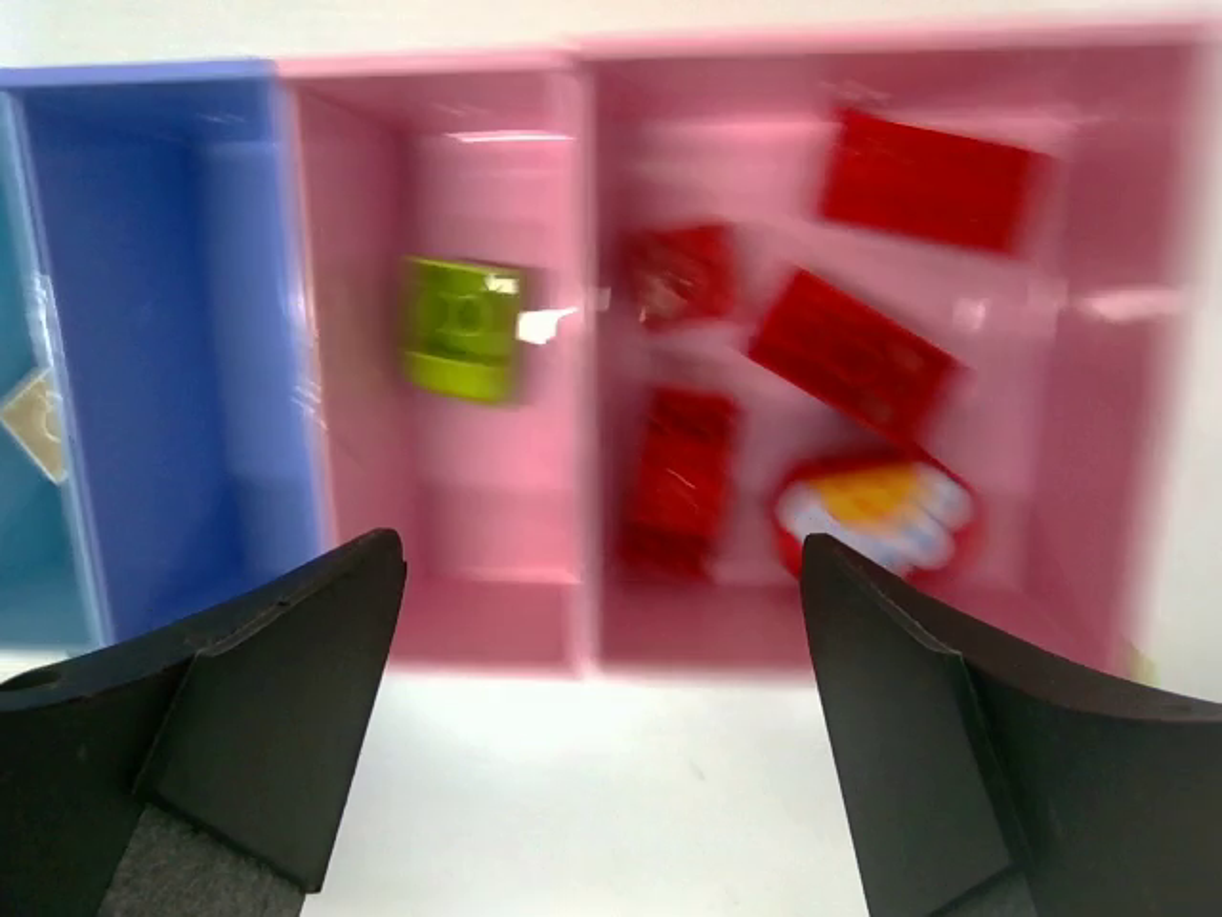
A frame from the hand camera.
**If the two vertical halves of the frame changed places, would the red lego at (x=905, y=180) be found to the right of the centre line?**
No

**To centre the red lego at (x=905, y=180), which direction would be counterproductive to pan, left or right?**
Left

